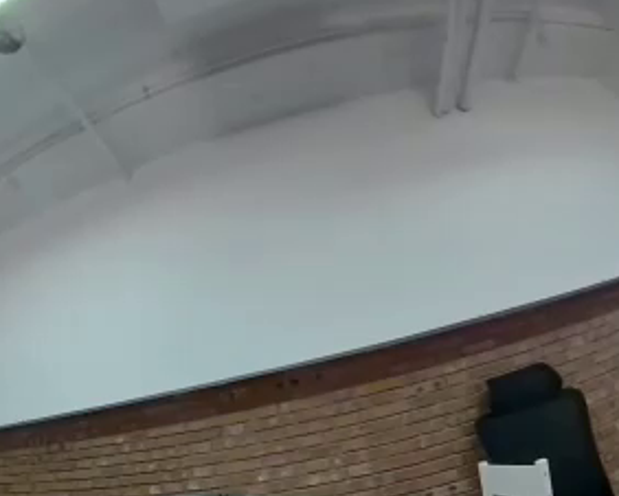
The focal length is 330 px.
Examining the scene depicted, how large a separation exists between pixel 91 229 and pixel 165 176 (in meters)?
0.63

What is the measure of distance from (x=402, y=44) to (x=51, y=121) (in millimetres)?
2298

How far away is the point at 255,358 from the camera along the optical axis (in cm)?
141.8

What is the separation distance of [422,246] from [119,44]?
1967mm

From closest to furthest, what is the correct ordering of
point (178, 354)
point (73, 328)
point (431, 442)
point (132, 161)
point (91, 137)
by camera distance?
1. point (431, 442)
2. point (178, 354)
3. point (73, 328)
4. point (91, 137)
5. point (132, 161)

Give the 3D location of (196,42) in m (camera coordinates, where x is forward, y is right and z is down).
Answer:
(1.823, -0.592, -1.232)

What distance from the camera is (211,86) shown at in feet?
6.63

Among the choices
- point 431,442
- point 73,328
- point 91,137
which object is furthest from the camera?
point 91,137

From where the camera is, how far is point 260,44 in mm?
1956

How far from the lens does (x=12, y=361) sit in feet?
4.90

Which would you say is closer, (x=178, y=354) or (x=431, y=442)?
(x=431, y=442)

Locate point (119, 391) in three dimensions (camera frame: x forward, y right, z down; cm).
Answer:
(135.9, -93.6, 69.0)

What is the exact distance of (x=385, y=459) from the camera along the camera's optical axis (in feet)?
4.13

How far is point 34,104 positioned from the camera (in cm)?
166.9

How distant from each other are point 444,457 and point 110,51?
269.4cm

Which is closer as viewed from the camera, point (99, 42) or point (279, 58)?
point (99, 42)

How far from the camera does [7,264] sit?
6.392 ft

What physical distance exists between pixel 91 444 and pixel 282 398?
1110mm

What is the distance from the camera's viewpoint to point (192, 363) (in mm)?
1424

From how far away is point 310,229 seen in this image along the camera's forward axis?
5.830 ft

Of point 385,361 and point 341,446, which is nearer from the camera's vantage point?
point 341,446

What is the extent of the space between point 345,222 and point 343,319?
0.53 meters

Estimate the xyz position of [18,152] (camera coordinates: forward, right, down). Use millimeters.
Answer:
(1824, -1950, -806)
